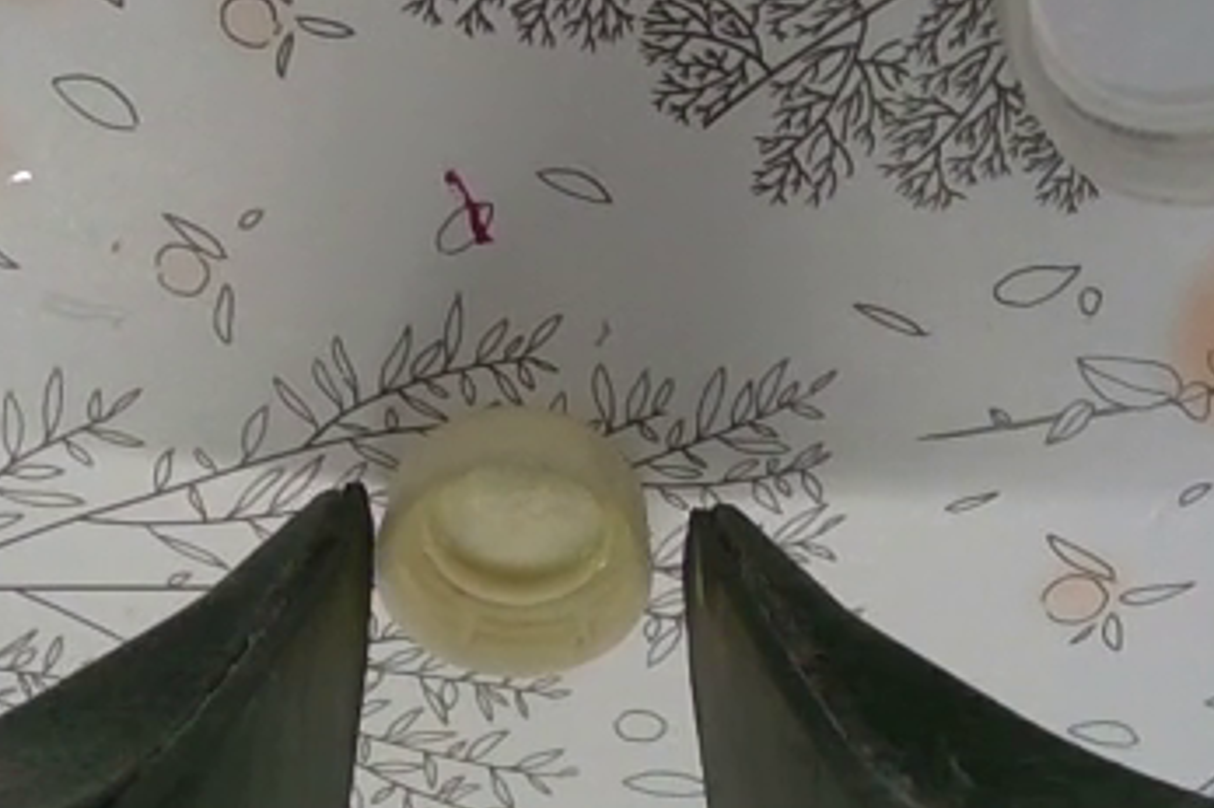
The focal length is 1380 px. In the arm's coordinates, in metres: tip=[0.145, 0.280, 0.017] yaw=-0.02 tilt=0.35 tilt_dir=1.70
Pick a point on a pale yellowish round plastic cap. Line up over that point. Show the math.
Pale yellowish round plastic cap: pixel (516, 540)
Spot straight below the gripper: (526, 528)
Error right in the picture ~ -0.002 m
Error up in the picture ~ -0.001 m
Picture right, in the arm's axes = (cos(yaw), sin(yaw)) = (cos(-0.02), sin(-0.02)) = (1.000, -0.020)
Picture up, in the arm's axes = (-sin(yaw), cos(yaw)) = (0.020, 1.000)
Move = error right * picture right + error up * picture up = -0.002 * (1.000, -0.020) + (-0.001) * (0.020, 1.000) = (-0.002, -0.001) m
Goal = tip + move = (0.145, 0.280) + (-0.002, -0.001) = (0.143, 0.279) m
Distance to move = sqrt((-0.002)**2 + (-0.001)**2) = 0.002 m
Lined up already (within 0.02 m)? 0.002 < 0.02, so yes
